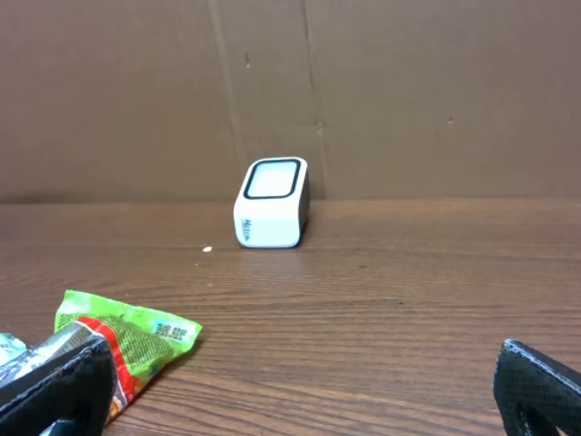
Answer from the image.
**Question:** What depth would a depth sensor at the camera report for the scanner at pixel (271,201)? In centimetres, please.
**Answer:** 51.7 centimetres

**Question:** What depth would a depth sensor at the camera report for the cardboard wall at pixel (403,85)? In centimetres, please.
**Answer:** 54.9 centimetres

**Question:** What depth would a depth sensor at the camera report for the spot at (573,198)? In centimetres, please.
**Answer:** 54.3 centimetres

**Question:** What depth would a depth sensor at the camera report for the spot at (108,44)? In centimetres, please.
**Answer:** 66.6 centimetres

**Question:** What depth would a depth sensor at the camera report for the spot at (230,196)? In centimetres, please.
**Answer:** 72.6 centimetres

